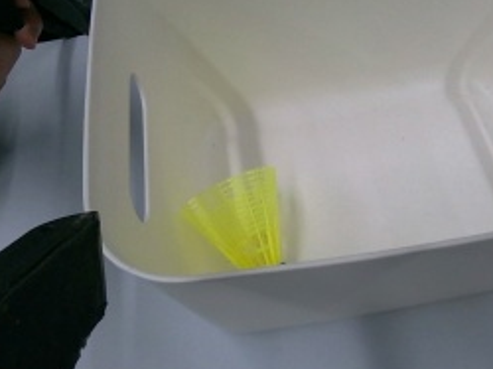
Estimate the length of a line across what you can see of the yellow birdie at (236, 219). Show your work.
Real span ~ 5.4 cm
Edge pixels: (189, 224), (279, 215)
Apparent span = sqrt((279 - 189)**2 + (224 - 215)**2) = 90 px
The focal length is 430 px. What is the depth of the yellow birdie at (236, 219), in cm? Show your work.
Distance from the camera = focal length * real span / apparent span = 430 * 5.4 / 90 = 25.8 cm
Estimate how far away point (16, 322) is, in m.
0.059
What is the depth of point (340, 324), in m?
0.266
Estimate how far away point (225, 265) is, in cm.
24.9
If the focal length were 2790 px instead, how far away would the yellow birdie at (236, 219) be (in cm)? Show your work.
Distance from the camera = focal length * real span / apparent span = 2790 * 5.4 / 90 = 167.4 cm
